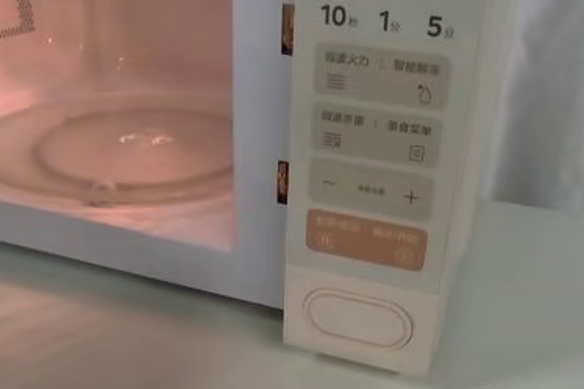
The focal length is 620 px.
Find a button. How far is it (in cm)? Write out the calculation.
Pixel: (359, 319)
Endpoints: (304, 306), (412, 331)
Apparent size = √((412 − 304)² + (331 − 306)²) = 111 px
True size ≈ 5.7 cm
Depth = focal length × true size / apparent size = 620 × 5.7 / 111 = 31.8 cm
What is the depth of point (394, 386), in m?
0.33
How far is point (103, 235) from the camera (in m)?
0.38
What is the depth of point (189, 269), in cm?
36.7
